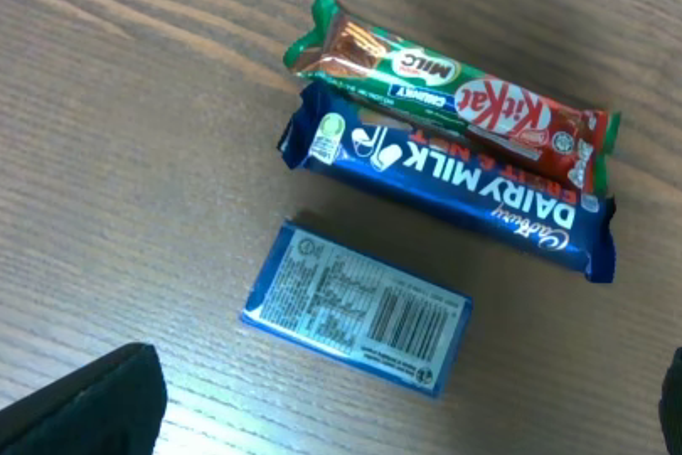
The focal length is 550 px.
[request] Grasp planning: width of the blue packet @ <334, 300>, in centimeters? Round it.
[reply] about 4 cm
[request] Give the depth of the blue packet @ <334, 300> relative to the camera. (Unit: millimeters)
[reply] about 195 mm
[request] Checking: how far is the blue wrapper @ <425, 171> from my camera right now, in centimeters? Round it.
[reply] about 22 cm
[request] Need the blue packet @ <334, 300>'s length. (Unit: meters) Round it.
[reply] about 0.08 m
